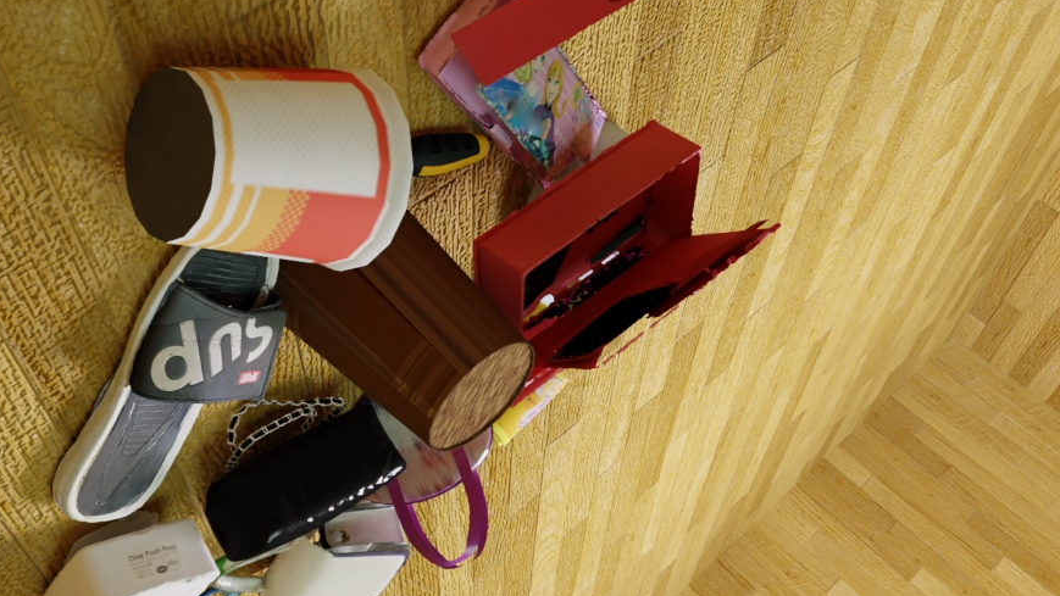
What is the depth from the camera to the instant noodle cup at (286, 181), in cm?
64.2
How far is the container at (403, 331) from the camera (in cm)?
81.6
